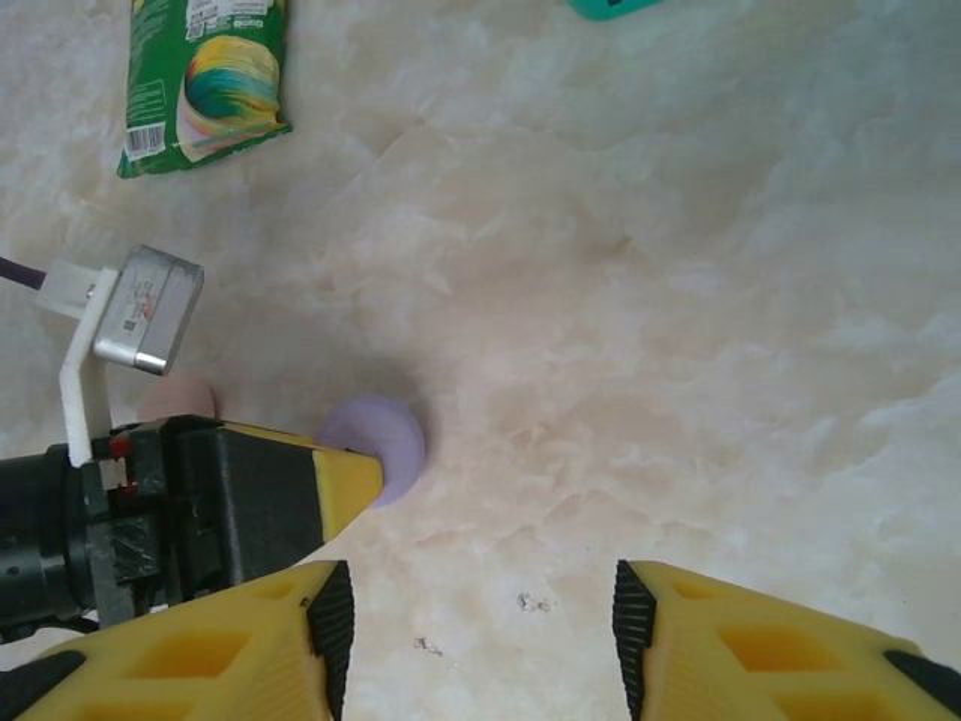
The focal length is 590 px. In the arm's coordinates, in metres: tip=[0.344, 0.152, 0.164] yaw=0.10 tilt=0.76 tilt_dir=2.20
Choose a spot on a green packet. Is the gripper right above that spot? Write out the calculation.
Green packet: at (203, 77)
Going straight down, the gripper lands at: (654, 523)
Offset right in the picture ≈ -0.233 m
Offset up in the picture ≈ 0.245 m
Picture right, in the arm's axes = (cos(yaw), sin(yaw)) = (cos(0.10), sin(0.10)) = (0.995, 0.100)
Picture up, in the arm's axes = (-sin(yaw), cos(yaw)) = (-0.100, 0.995)
Move = offset right · picture right + offset up · picture up = -0.233 · (0.995, 0.100) + 0.245 · (-0.100, 0.995) = (-0.256, 0.220) m
New position = tip + move = (0.344, 0.152) + (-0.256, 0.220) = (0.088, 0.372) m
Length of the move = √((-0.256)² + 0.220²) = 0.338 m
Lined up (within 0.02 m)? 0.338 ≥ 0.02, so no
